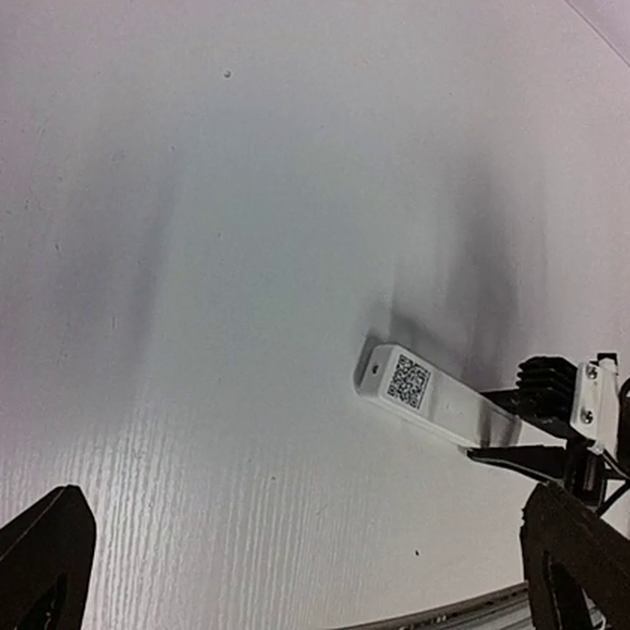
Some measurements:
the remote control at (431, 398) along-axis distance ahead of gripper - 18.3 cm
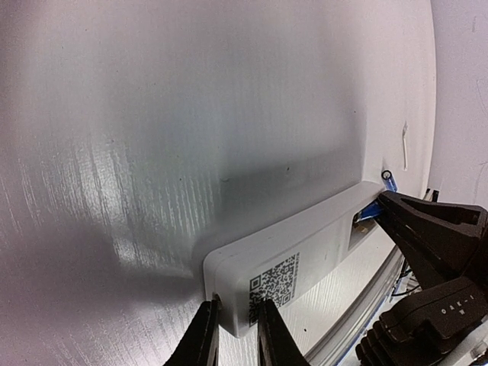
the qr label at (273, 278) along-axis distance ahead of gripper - 0.6 cm
